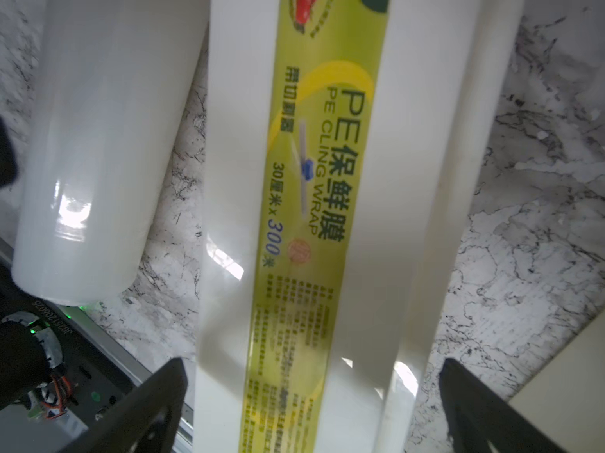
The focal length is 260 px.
Q1. How should I move — left/right, up/down — so the gripper aims at the yellow-green label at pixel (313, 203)?
[a] left by 1 millimetre, then up by 59 millimetres
[b] left by 1 millimetre, then down by 59 millimetres
A1. a

Q2. From the fingertips, how far forward (along the gripper axis) is the yellow-green label?
[a] 54 millimetres
[b] 25 millimetres
[c] 116 millimetres
[d] 12 millimetres
A2. d

